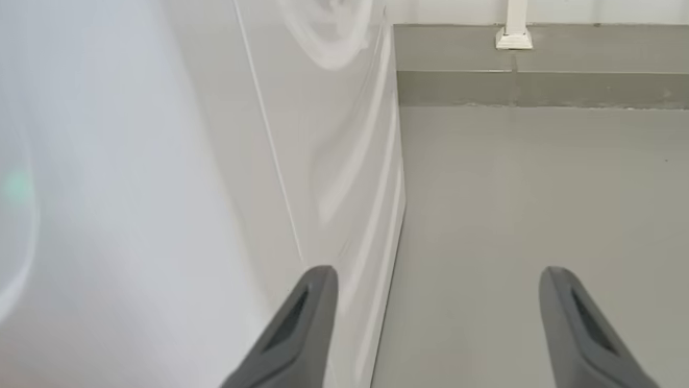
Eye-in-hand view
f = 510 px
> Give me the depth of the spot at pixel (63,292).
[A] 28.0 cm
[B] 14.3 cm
A
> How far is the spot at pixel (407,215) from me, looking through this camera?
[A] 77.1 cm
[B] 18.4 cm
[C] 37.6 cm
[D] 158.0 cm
A
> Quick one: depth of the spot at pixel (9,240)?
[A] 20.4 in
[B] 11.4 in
B
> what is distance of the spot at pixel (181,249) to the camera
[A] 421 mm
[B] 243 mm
B
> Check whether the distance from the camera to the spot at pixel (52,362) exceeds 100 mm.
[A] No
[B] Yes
B
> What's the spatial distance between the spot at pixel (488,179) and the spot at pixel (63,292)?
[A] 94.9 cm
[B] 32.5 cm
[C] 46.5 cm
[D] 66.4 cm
D
